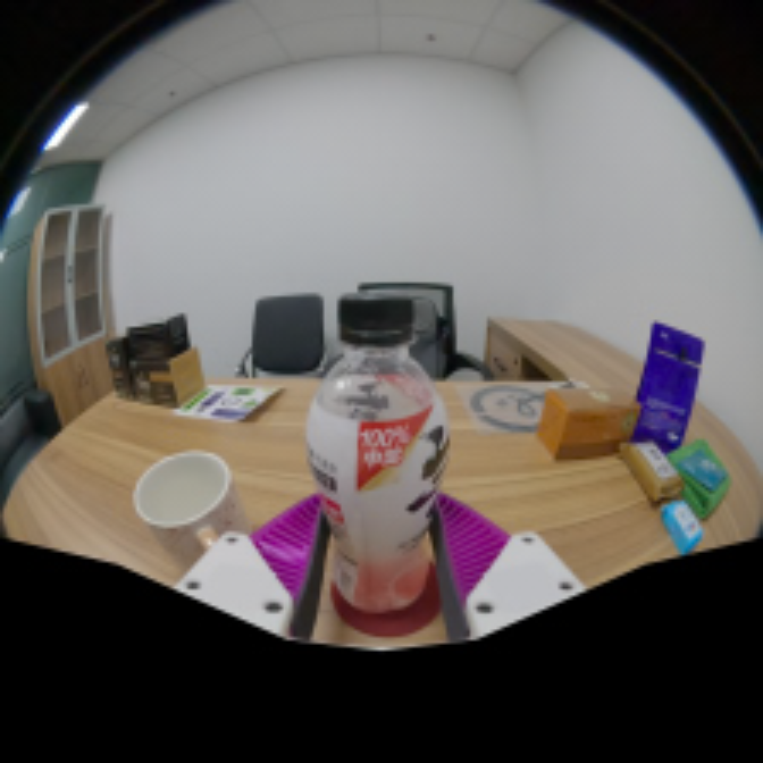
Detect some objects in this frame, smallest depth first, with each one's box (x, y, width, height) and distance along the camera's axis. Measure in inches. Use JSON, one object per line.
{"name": "white mug", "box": [133, 450, 119, 119], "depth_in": 8.4}
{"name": "wooden box", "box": [538, 388, 102, 72], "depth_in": 12.1}
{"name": "black organizer box", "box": [126, 313, 65, 48], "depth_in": 17.1}
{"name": "wooden box", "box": [129, 347, 75, 62], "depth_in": 17.8}
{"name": "wooden cabinet", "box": [484, 320, 81, 62], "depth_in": 40.3}
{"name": "black office chair", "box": [358, 283, 136, 99], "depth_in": 44.7}
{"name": "black office chair", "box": [235, 293, 95, 85], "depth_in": 54.6}

